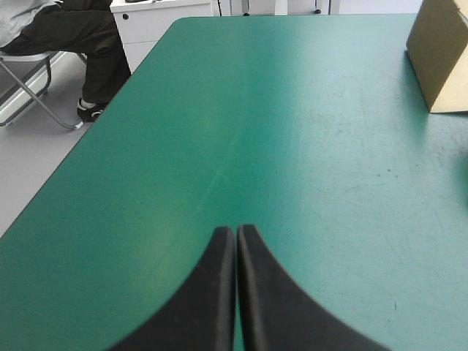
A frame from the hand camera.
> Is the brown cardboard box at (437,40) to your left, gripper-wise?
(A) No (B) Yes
A
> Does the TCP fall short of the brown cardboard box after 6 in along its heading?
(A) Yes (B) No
A
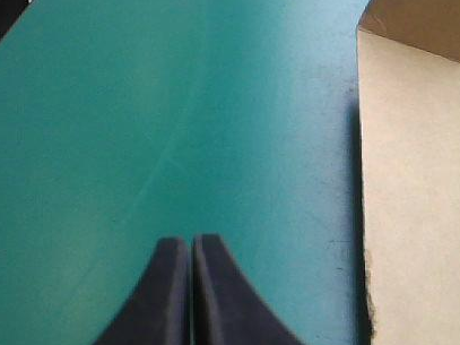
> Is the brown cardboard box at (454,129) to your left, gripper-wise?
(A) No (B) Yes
A
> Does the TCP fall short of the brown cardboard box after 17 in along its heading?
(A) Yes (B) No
B
